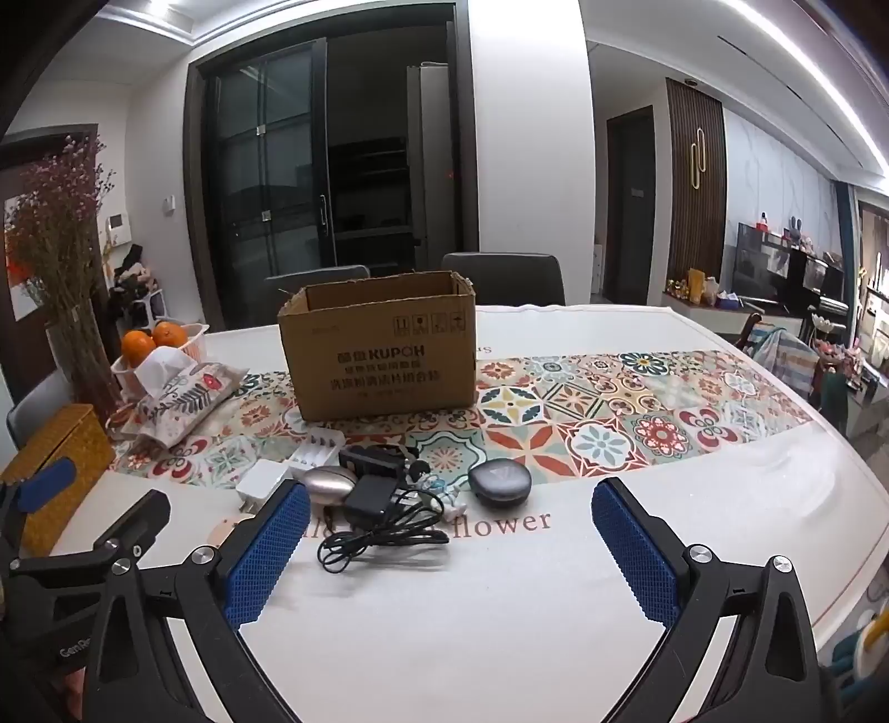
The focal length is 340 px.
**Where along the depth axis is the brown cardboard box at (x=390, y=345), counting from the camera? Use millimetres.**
384 millimetres.

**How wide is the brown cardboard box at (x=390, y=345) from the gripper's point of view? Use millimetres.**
Approximately 225 millimetres.

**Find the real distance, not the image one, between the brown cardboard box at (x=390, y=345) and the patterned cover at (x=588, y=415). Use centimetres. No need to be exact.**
My estimate is 26 centimetres.

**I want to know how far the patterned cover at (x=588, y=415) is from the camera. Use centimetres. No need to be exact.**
Roughly 42 centimetres from the viewpoint.

